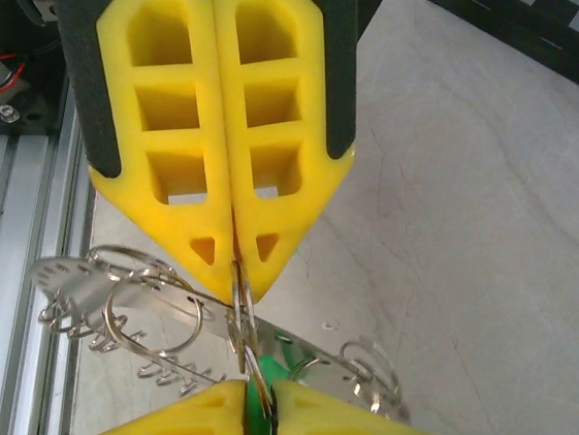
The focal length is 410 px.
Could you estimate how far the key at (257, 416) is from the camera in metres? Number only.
0.082
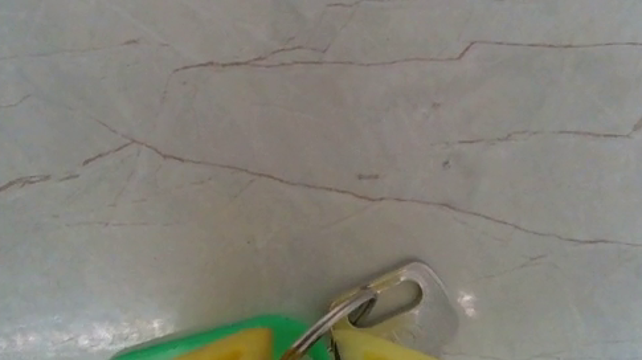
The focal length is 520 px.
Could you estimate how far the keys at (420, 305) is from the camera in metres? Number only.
0.101
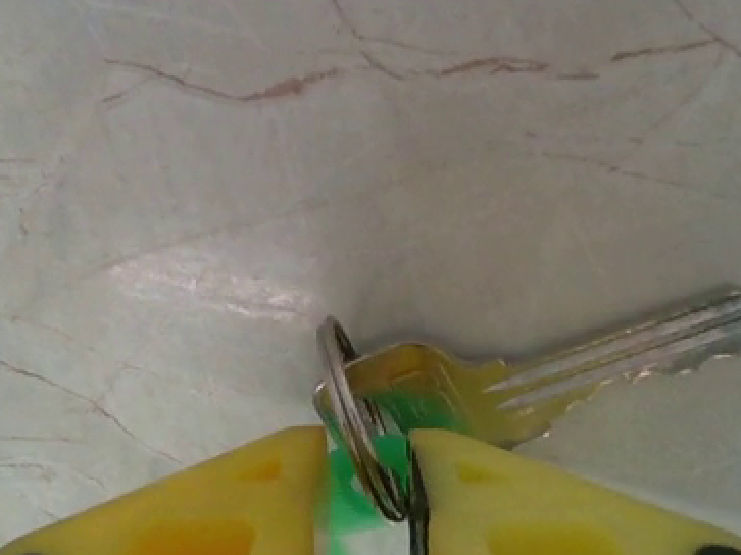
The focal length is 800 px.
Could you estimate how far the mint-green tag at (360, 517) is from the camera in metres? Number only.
0.104
